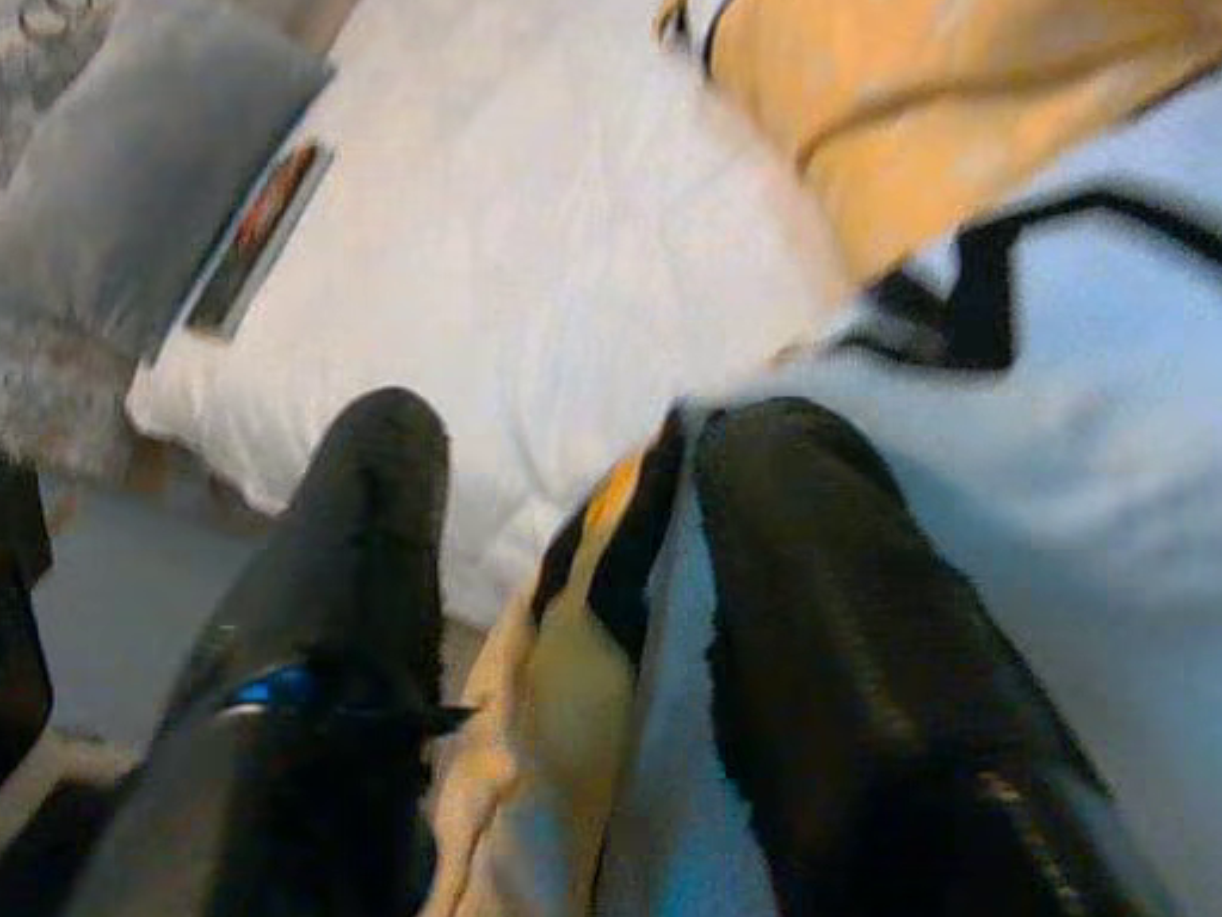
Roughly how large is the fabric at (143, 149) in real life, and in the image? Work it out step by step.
Actual size ≈ 38.9 cm
Edge pixels: (43, 309), (232, 10)
Size in the image = sqrt((232 - 43)^2 + (309 - 10)^2) = 354 px
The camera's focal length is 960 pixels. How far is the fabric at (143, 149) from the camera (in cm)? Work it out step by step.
Distance from the camera = focal length * actual size / size in the image = 960 * 38.9 / 354 = 105.5 cm
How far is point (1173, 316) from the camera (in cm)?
9.6
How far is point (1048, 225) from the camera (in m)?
0.117
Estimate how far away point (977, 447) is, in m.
0.098
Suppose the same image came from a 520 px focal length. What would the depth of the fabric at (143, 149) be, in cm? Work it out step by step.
Distance from the camera = focal length * actual size / size in the image = 520 * 38.9 / 354 = 57.1 cm
